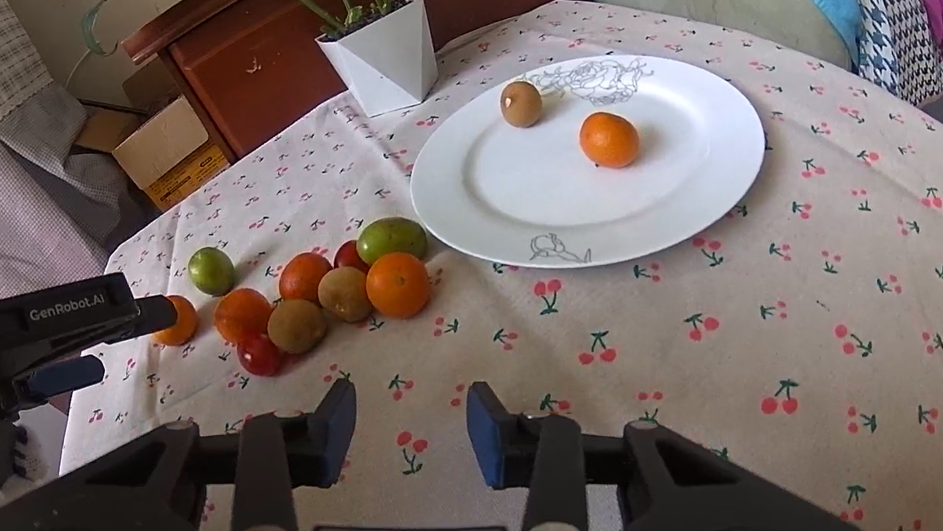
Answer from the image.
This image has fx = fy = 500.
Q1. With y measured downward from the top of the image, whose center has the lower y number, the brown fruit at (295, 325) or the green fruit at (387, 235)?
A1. the green fruit

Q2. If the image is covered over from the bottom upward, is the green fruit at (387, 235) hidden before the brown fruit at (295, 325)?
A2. no

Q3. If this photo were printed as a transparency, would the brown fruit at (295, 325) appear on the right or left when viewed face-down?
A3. right

